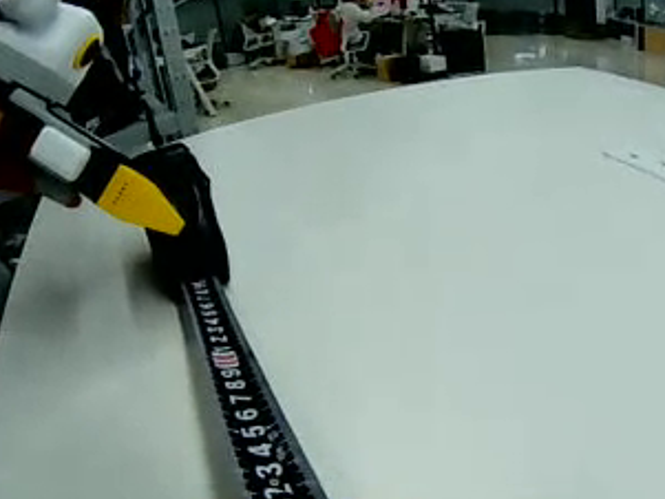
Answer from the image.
measured depth of the case at column 182, row 239	26.4cm
range the blade at column 246, row 418 to the case at column 182, row 239	14.4cm
measured depth of the surface at column 206, row 219	26.9cm
sensor-to-blade at column 246, row 418 distance	15.0cm
measured depth of the surface at column 85, row 237	39.3cm
the surface at column 292, row 164 z-depth	47.7cm
true distance the surface at column 206, row 219 to the surface at column 270, row 219	10.1cm
